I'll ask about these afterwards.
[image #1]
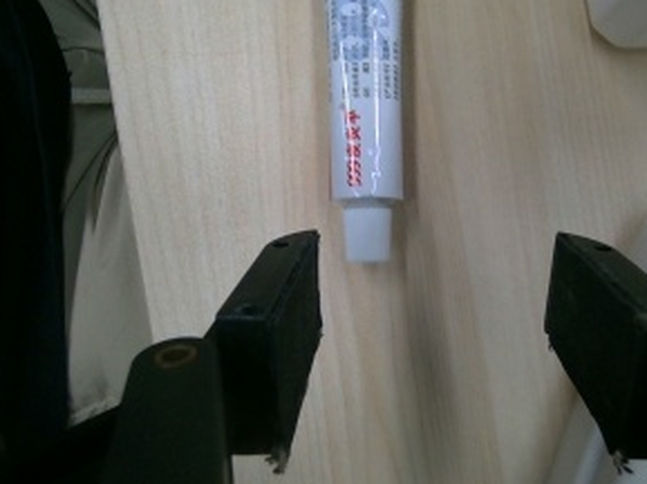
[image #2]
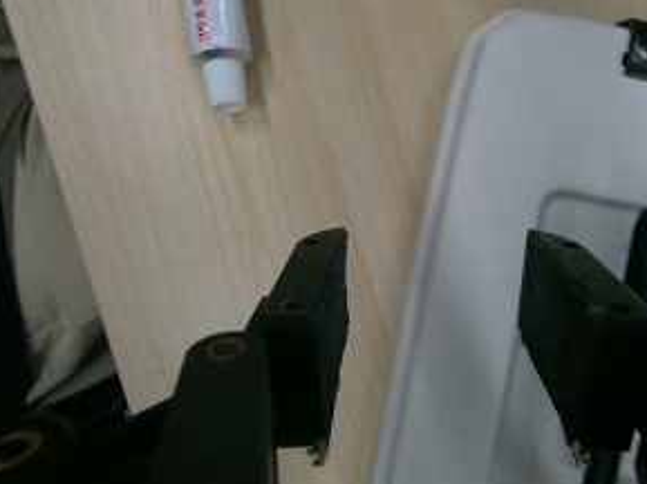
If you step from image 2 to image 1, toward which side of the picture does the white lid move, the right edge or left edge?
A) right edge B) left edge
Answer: A
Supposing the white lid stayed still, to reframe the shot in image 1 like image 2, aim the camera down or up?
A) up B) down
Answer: B
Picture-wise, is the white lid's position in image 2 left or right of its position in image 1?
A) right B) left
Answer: B
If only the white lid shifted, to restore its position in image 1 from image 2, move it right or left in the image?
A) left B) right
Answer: B
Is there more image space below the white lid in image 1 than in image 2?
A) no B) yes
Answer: A
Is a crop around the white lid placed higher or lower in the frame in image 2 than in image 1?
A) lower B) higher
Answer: B
